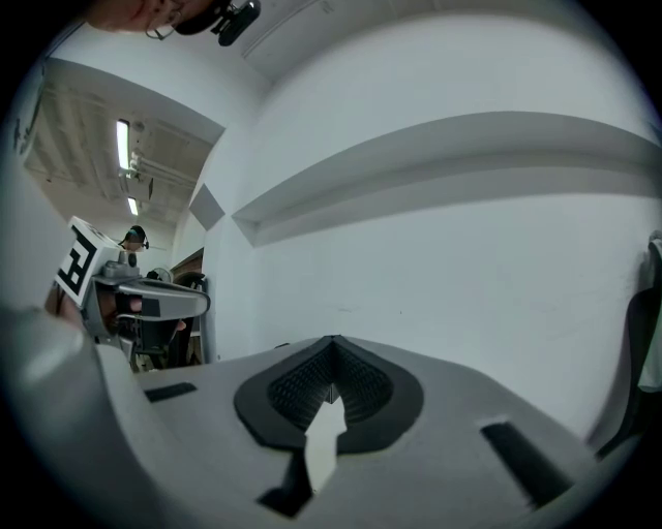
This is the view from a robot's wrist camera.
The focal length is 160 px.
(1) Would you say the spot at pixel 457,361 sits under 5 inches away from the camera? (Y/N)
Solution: N
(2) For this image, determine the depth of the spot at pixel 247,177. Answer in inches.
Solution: 28.1 inches
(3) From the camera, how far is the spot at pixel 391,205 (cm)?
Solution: 45.9 centimetres
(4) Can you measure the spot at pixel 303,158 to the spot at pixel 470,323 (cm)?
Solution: 69.8 centimetres
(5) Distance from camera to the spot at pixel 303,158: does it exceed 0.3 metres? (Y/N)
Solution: Y
